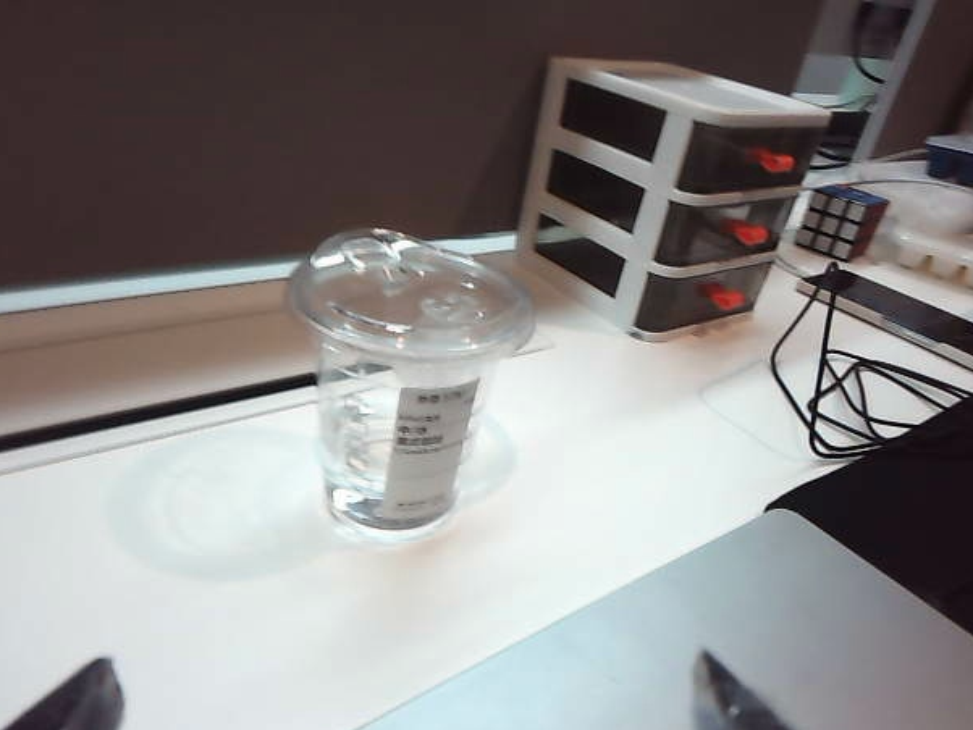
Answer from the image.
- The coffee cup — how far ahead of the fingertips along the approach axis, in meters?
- 0.167m.
